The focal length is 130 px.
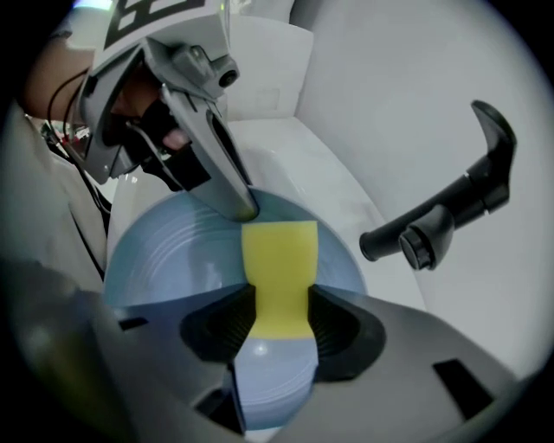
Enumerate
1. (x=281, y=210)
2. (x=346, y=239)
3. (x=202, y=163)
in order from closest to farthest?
1. (x=202, y=163)
2. (x=281, y=210)
3. (x=346, y=239)

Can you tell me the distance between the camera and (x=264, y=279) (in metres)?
0.10

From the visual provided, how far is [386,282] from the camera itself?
15.2 centimetres

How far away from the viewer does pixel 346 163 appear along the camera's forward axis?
0.25 metres

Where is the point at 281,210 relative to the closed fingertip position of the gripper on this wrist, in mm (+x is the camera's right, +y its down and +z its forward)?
(8, -63, 8)

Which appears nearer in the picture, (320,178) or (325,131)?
(320,178)

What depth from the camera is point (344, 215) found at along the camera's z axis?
19.1 centimetres

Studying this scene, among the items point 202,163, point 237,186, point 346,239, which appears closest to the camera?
point 202,163

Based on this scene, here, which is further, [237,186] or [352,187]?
[352,187]

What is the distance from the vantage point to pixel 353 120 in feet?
0.64

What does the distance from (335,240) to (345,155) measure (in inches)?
8.97

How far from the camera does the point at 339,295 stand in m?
0.07

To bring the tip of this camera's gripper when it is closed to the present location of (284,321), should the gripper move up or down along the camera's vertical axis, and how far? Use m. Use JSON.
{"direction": "down", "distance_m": 0.024}

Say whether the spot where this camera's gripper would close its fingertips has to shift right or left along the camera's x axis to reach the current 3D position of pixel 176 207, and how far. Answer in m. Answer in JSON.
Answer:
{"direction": "left", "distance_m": 0.089}

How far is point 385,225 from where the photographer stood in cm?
14.1

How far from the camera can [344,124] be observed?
0.21 m

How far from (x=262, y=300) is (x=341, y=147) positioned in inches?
12.01

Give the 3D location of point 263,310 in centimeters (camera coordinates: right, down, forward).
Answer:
(-1.3, 6.9, 9.0)

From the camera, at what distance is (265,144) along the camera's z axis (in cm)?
23.1

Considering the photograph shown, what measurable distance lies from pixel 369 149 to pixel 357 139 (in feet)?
0.10

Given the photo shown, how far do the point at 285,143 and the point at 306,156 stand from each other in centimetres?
5.3

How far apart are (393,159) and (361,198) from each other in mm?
89

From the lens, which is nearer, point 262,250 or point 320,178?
point 262,250

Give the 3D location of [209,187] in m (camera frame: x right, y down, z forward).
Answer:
(-0.044, -0.021, 0.073)

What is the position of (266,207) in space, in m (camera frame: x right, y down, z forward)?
(-0.013, -0.013, 0.115)

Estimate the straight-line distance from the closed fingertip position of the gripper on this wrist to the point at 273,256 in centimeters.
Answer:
2.8

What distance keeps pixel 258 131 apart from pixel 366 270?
1.068ft
